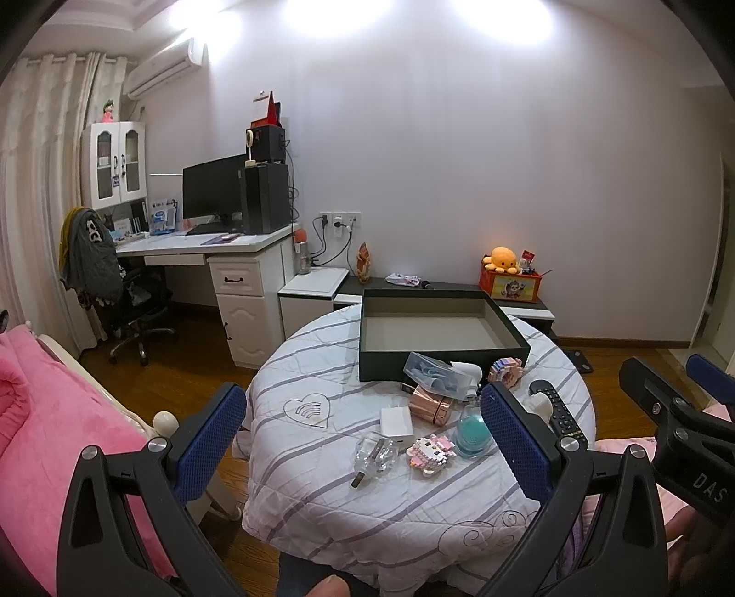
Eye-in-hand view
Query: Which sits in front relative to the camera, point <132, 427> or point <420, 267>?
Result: point <132, 427>
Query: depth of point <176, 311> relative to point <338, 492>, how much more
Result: 1.87m
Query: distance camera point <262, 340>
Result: 1.42m
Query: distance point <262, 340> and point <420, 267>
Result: 0.99m
